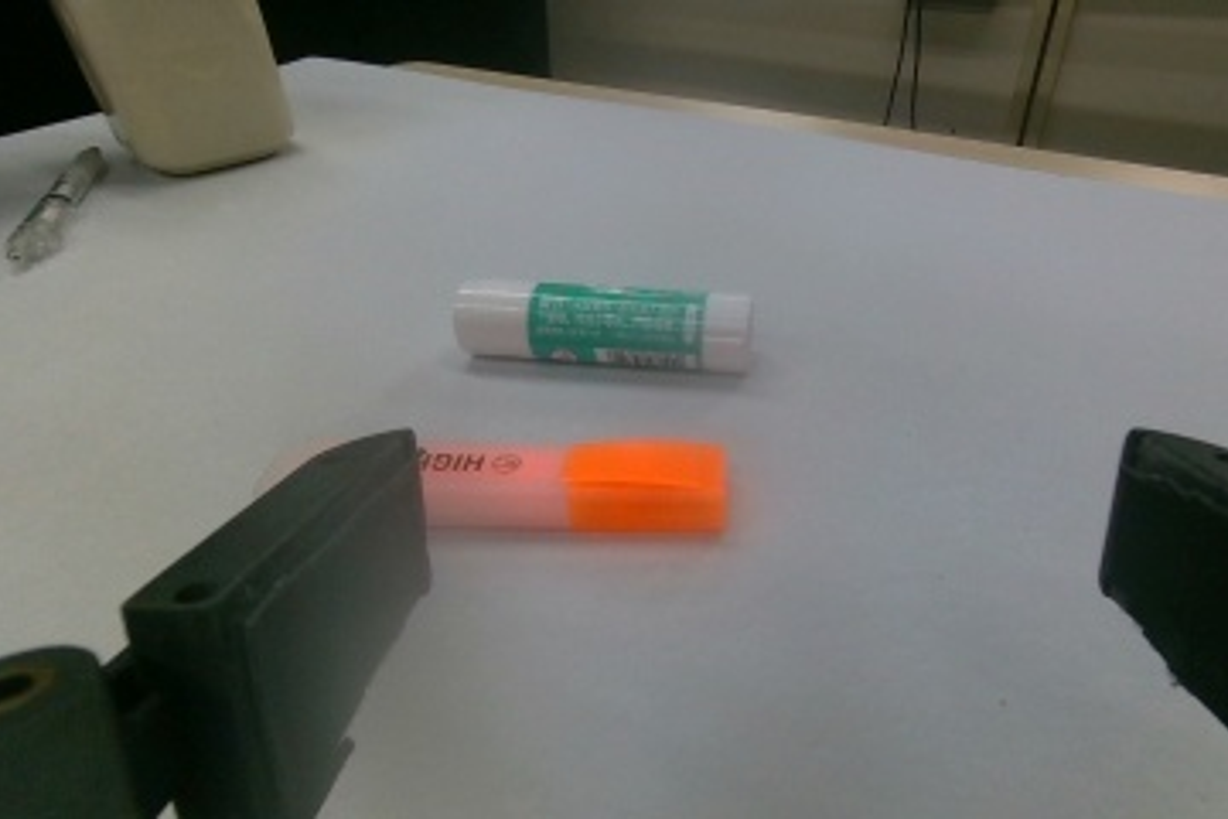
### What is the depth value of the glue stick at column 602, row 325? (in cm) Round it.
About 23 cm from the camera.

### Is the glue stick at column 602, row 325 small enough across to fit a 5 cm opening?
Yes

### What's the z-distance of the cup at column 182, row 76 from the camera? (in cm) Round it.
I'd say 37 cm.

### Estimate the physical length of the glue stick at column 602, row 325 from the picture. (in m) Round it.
Somewhere around 0.10 m.

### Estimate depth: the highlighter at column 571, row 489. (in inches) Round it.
The camera is 7 in from the highlighter at column 571, row 489.

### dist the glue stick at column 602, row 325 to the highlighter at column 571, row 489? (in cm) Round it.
About 7 cm.

